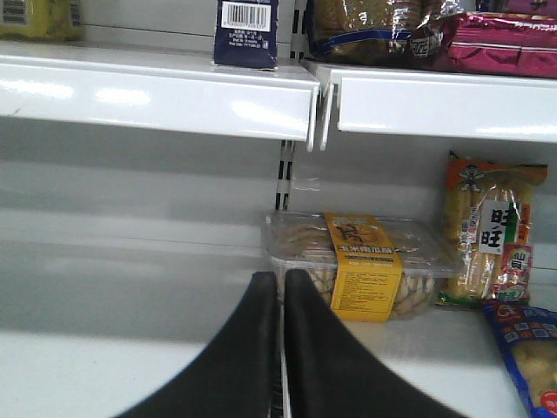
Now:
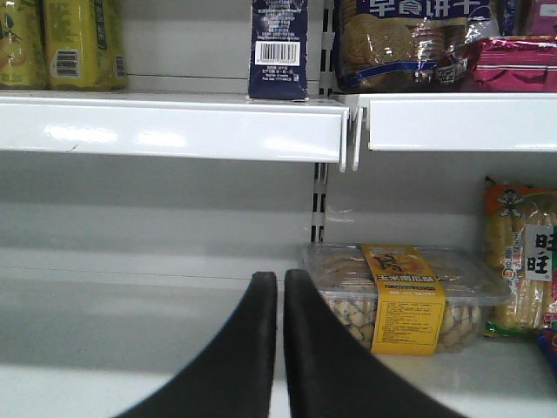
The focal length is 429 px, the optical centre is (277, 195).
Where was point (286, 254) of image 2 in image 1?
[250, 220]
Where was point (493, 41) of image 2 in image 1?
[471, 17]
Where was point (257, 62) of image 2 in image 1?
[223, 24]
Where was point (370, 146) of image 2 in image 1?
[339, 126]
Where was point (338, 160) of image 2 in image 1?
[305, 139]
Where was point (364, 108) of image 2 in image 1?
[335, 85]
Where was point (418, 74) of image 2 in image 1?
[391, 44]
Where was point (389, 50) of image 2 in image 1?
[364, 16]
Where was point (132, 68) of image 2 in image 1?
[89, 17]
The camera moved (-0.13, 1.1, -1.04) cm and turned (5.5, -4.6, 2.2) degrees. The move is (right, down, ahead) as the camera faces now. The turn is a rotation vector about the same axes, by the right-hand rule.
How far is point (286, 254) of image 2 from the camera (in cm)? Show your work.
Match in image 1: (250, 220)
Lens distortion: small
Corrected for the turn = (250, 220) rotated by (-5.5, 4.6, -2.2) degrees = (286, 262)
Disparity in y = 262 − 254 = 8 px, too small to triangulate
Depth by eye ≈ 65.0 cm
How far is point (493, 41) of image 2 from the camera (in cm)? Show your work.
Match in image 1: (471, 17)
Lens distortion: small
Corrected for the turn = (471, 17) rotated by (-5.5, 4.6, -2.2) degrees = (500, 50)
Disparity in y = 50 − 41 = 9 px, too small to triangulate
Depth by eye ≈ 32.1 cm
